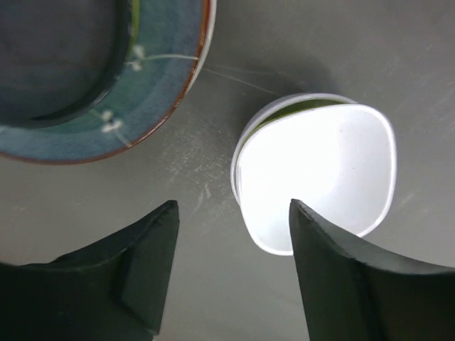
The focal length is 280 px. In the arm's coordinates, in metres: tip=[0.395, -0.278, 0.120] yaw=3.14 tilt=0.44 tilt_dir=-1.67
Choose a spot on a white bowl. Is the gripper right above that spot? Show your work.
White bowl: pixel (320, 177)
Where the gripper would land: (228, 144)
Gap right in the picture ≈ 0.078 m
Gap up in the picture ≈ -0.027 m
Picture right, in the arm's axes = (cos(yaw), sin(yaw)) = (cos(3.14), sin(3.14)) = (-1.000, 0.002)
Picture up, in the arm's axes = (-sin(yaw), cos(yaw)) = (-0.002, -1.000)
Move = gap right · picture right + gap up · picture up = 0.078 · (-1.000, 0.002) + (-0.027) · (-0.002, -1.000) = (-0.078, 0.027) m
Target = tip + move = (0.395, -0.278) + (-0.078, 0.027) = (0.317, -0.251) m
Length of the move = √((-0.078)² + 0.027²) = 0.083 m
Lined up (within 0.02 m)? 0.083 ≥ 0.02, so no
